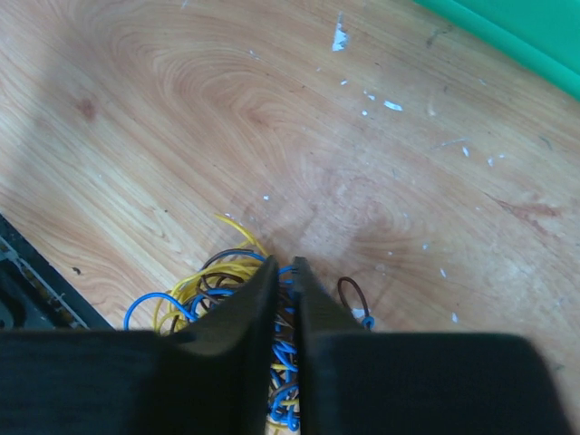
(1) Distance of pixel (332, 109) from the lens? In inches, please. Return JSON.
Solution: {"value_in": 7.4}
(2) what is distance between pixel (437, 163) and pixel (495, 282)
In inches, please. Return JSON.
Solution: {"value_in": 2.3}
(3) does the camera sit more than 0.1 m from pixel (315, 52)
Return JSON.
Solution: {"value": true}
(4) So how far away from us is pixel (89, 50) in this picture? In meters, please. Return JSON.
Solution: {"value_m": 0.253}
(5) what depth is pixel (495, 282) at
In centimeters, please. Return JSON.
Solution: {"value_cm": 16.5}
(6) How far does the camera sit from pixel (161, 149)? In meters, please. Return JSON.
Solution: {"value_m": 0.235}
